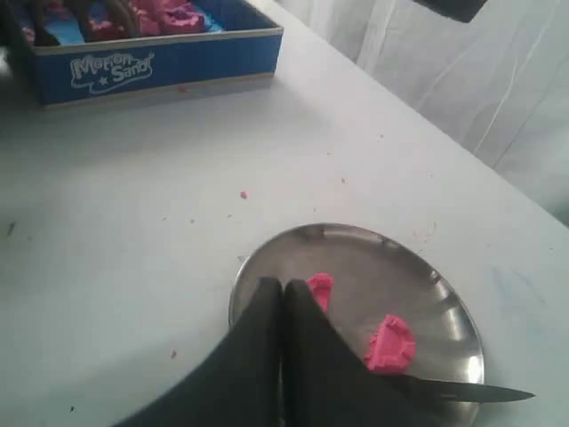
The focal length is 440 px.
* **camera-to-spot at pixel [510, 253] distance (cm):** 59
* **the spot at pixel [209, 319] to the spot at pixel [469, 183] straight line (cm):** 47
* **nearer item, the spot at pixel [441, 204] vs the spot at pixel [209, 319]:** spot at pixel [209, 319]
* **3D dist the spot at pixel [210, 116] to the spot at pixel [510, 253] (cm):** 48
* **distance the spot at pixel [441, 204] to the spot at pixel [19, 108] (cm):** 62
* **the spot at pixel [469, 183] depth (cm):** 69
